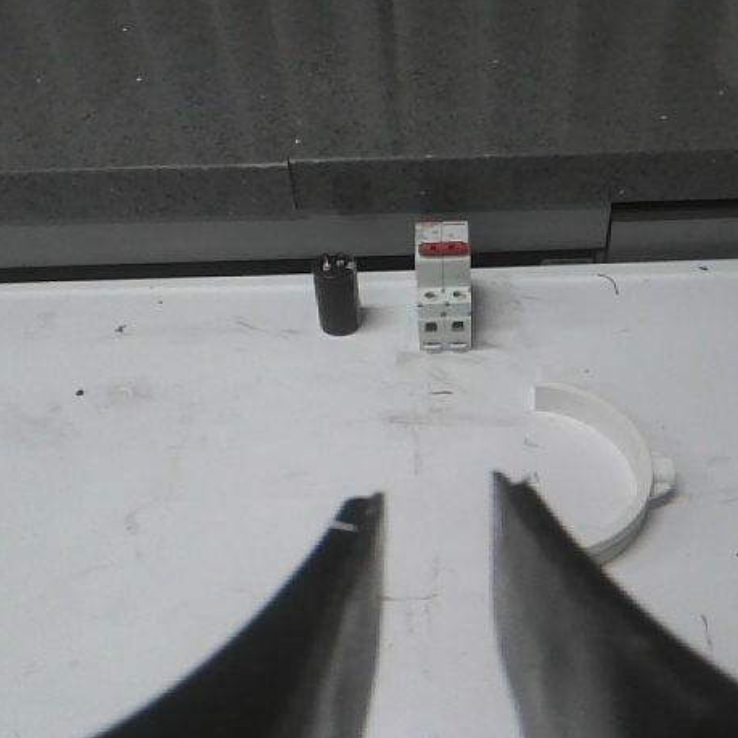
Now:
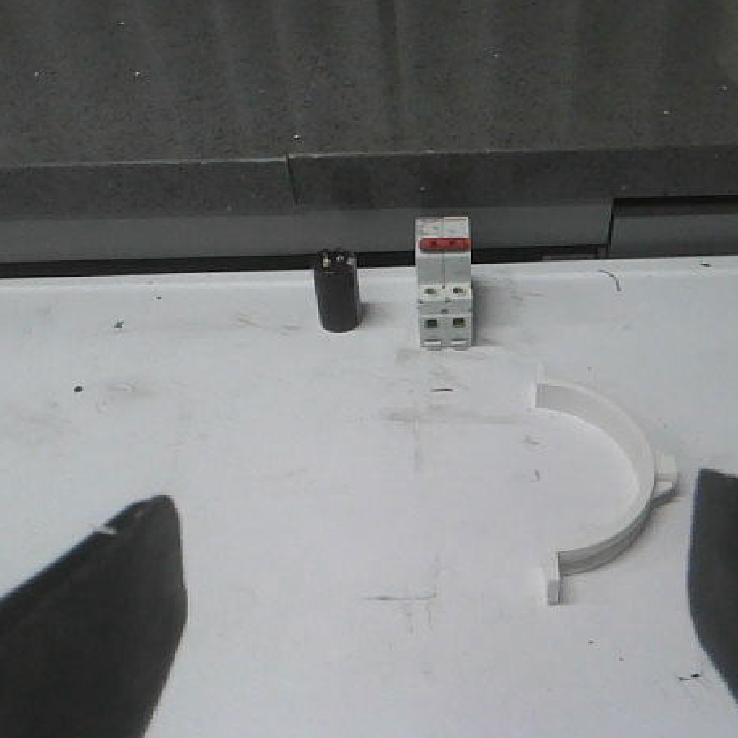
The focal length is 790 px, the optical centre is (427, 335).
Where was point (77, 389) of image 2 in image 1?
[79, 393]
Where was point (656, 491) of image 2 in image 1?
[654, 492]
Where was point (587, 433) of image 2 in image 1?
[586, 435]
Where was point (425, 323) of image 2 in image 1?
[424, 327]
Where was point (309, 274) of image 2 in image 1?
[310, 278]
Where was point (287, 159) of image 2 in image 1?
[287, 165]
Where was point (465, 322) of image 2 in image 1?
[464, 325]
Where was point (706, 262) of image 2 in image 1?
[704, 266]
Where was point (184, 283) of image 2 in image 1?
[185, 287]
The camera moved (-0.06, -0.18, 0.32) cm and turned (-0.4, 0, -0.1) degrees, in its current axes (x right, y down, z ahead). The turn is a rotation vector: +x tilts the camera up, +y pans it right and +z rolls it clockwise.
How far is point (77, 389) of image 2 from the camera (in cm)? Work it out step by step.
Same point in image 1: (79, 393)
Lens distortion: small
Corrected for the turn = (79, 393) rotated by (0.4, 0, 0.1) degrees = (79, 387)
Parallax in x = 79 − 77 = 2 px, too small to triangulate
Estimated depth ≈ 50.6 cm
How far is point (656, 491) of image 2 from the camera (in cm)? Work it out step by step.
Same point in image 1: (654, 492)
Lens distortion: small
Corrected for the turn = (654, 492) rotated by (0.4, 0, 0.1) degrees = (653, 487)
Parallax in y = 487 − 491 = -4 px, too small to triangulate
Estimated depth ≈ 41.6 cm
